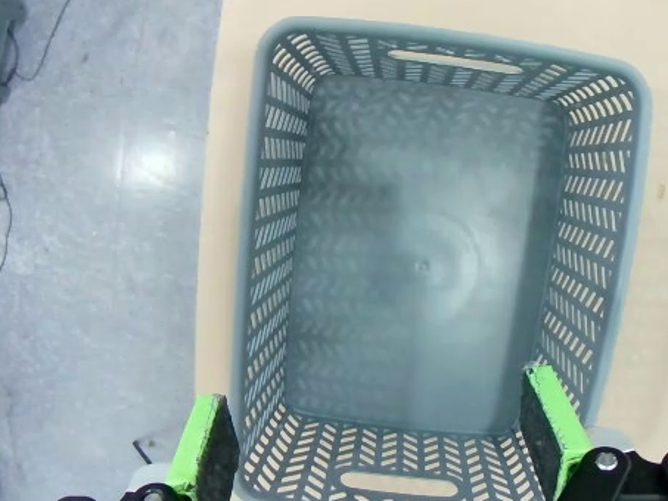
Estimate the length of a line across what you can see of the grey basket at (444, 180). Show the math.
True size ≈ 21.9 cm
Edges: (242, 259), (621, 298)
Size in pixels = √((621 - 242)² + (298 - 259)²) = 381 px
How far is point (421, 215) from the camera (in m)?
0.41
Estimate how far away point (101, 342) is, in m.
1.36
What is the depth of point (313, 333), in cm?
42.3
